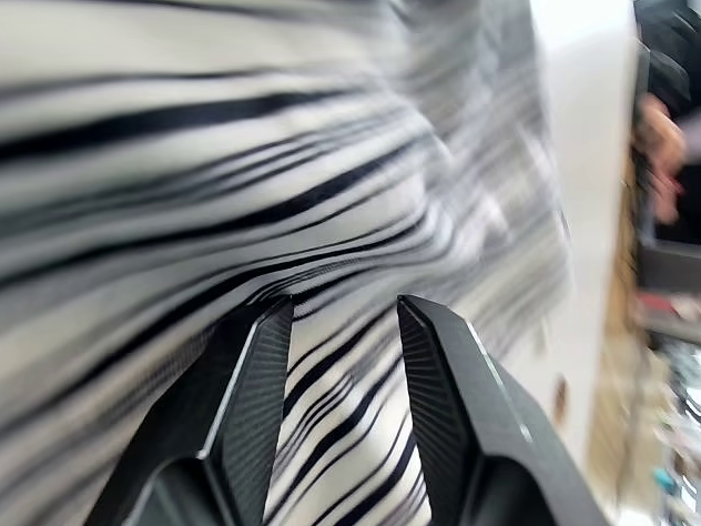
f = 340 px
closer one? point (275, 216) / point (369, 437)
Point (275, 216).
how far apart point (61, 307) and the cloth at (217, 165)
Approx. 44 mm.
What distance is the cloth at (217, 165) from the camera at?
Approx. 76 mm.
